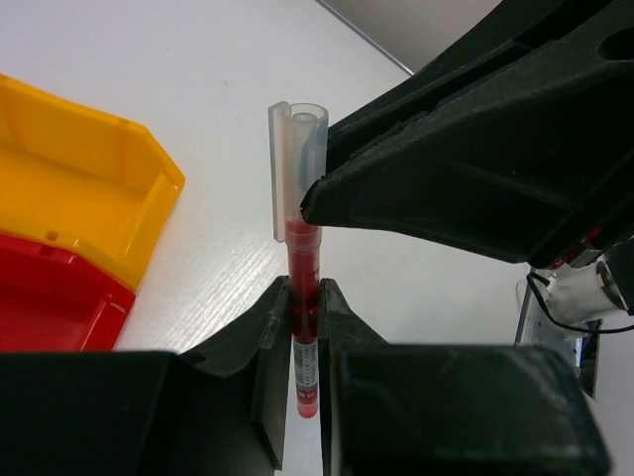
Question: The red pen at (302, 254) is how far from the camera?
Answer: Roughly 11.7 cm.

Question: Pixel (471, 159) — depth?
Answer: Roughly 10.0 cm.

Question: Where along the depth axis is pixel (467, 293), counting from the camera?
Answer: Roughly 48.0 cm.

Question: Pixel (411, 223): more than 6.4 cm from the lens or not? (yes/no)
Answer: Yes.

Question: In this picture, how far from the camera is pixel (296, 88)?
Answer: Roughly 51.7 cm.

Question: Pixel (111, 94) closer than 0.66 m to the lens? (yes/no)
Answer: Yes.

